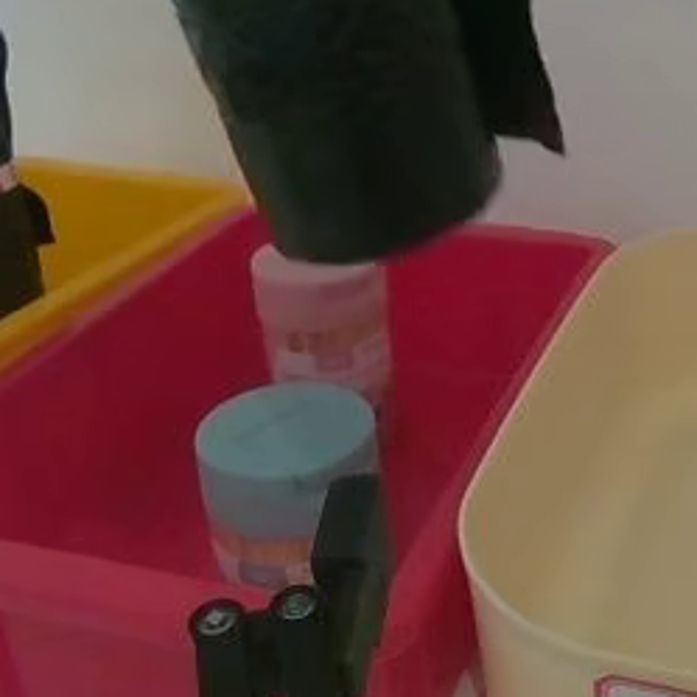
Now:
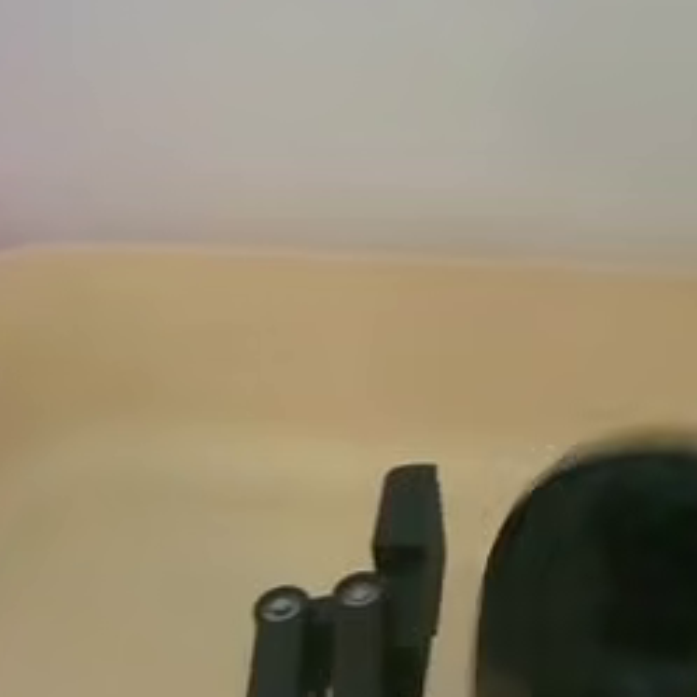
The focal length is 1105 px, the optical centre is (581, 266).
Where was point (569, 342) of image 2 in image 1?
out of view
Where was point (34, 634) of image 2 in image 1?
out of view
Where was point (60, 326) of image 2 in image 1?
out of view
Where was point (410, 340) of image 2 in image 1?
out of view
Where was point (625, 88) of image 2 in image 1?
out of view
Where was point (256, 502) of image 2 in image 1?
out of view
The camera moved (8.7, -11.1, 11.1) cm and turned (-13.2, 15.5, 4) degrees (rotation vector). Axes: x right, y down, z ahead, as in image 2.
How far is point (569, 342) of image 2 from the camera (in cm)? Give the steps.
Same point in image 1: out of view, so can't triangulate
Depth by eye ≈ 34.4 cm
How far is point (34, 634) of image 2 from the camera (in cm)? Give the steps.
Same point in image 1: out of view, so can't triangulate
Depth by eye ≈ 30.5 cm
